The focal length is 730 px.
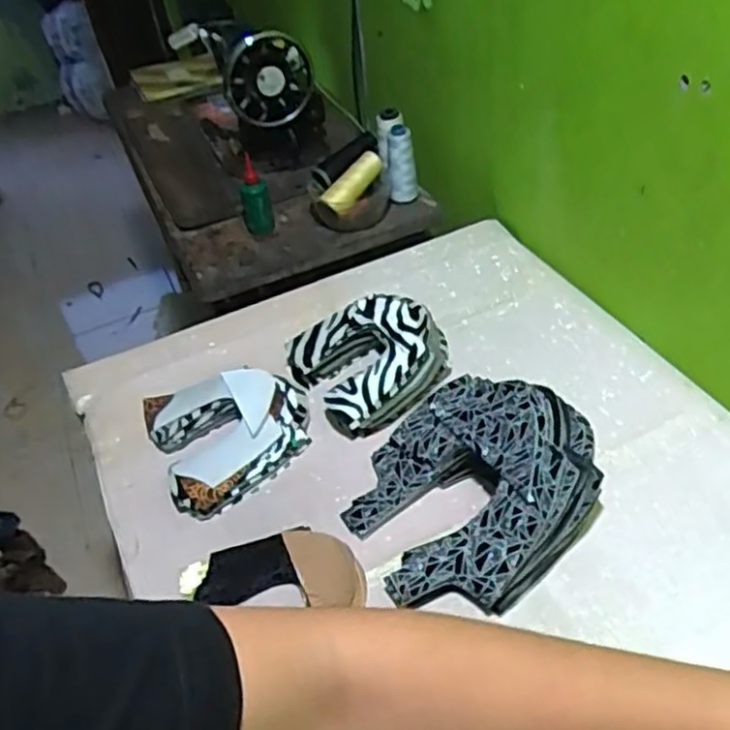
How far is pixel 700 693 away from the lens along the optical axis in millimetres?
299

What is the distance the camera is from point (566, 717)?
290mm

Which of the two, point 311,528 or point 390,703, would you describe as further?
point 311,528

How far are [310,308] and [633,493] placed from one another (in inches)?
17.33

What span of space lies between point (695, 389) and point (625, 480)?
0.134m

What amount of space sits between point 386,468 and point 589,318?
1.081 feet

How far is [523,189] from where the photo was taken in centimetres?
100.0

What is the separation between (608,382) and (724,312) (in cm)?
15.2

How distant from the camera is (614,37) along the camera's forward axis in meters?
0.692

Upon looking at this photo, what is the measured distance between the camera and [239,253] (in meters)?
1.049

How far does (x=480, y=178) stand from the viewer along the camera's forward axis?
107.3 cm

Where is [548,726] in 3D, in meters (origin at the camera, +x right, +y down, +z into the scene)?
(0.073, 0.144, 0.289)

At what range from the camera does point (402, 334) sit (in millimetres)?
784

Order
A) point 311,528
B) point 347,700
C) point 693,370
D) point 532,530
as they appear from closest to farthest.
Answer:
point 347,700
point 532,530
point 311,528
point 693,370

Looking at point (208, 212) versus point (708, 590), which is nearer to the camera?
point (708, 590)

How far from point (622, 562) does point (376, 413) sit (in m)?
0.272

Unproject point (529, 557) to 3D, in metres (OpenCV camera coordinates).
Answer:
(0.134, 0.157, 0.594)

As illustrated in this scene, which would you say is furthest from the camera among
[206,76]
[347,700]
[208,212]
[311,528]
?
[206,76]

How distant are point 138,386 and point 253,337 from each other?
0.147 meters

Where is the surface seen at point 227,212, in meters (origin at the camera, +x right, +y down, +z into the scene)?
(-0.211, -0.233, 1.113)

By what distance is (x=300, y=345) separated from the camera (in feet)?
2.726

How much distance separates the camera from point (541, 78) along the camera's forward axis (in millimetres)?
827

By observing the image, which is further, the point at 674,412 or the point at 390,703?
the point at 674,412
